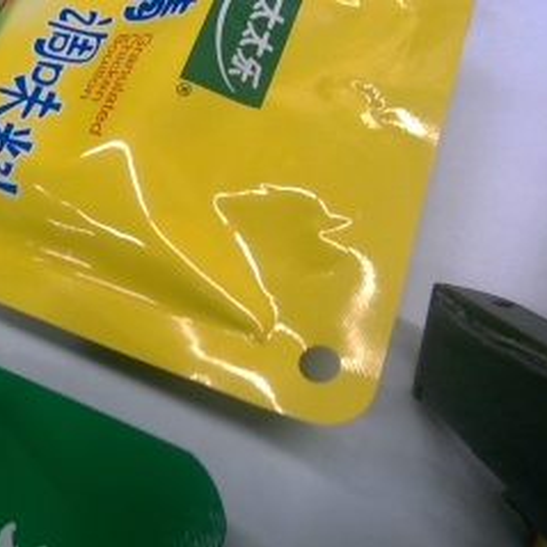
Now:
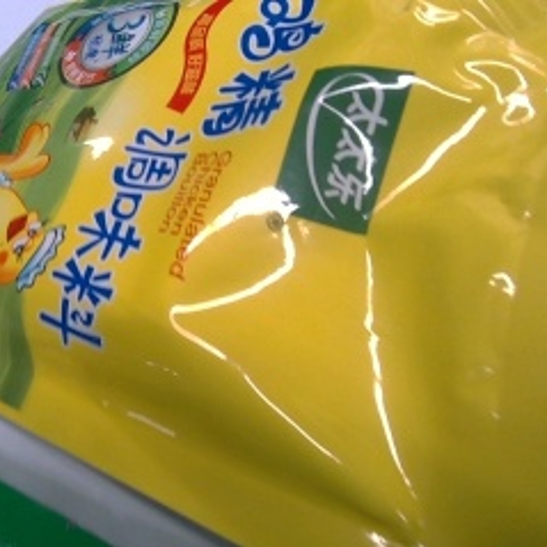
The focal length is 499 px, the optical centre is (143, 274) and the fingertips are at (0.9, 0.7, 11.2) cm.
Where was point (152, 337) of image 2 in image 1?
[67, 184]
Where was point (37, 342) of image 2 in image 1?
out of view
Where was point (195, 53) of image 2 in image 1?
out of view
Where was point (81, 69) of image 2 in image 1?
out of view
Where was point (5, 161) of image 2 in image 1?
out of view
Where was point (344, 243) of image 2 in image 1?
[241, 113]
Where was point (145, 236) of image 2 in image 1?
[65, 101]
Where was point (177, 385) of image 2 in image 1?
[83, 225]
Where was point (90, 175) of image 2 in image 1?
[11, 43]
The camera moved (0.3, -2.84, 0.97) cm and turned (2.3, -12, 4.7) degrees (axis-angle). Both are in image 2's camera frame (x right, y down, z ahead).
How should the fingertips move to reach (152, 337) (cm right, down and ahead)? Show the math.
Match in image 1: (67, 184)
Lens distortion: small
With the camera's turn undone = (67, 184) rotated by (-2.3, 12, -4.7) degrees = (166, 208)
Disparity in y = 208 - 337 = -129 px
Pixels from centre = 208 - 274 = -66 px
Depth = (focal length * move down - pixels from centre * move ahead) / disparity = (499 * (-2.84) - (-66) * 0.97) / (-129) = (-1417.16 - (-64.02)) / (-129) = -1353.14 / (-129) = 10.5 cm
Right of the camera = (x - centre x) * depth / focal length = (152 - 143) * 10.5 / 499 = 0.2 cm
Down from the camera = (y - centre y) * depth / focal length = (337 - 274) * 10.5 / 499 = 1.3 cm
From the fingertips = (right, down, depth) - fingertips = (0.2, 1.3, 10.5) - (0.9, 0.7, 11.2) = (-0.7, 0.6, -0.7) cm
If I closed now, would that point be between the fingertips? yes
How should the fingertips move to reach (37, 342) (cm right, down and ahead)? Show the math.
Match in image 1: out of view, so can't triangulate
Depth by eye: about 12.1 cm
Right of the camera = (x - centre x) * depth / focal length = (37 - 143) * 12.1 / 499 = -2.6 cm
Down from the camera = (y - centre y) * depth / focal length = (342 - 274) * 12.1 / 499 = 1.6 cm
From the fingertips = (right, down, depth) - fingertips = (-2.6, 1.6, 12.1) - (0.9, 0.7, 11.2) = (-3.5, 0.9, 0.9) cm
If I closed now, would that point be between the fingertips? maybe
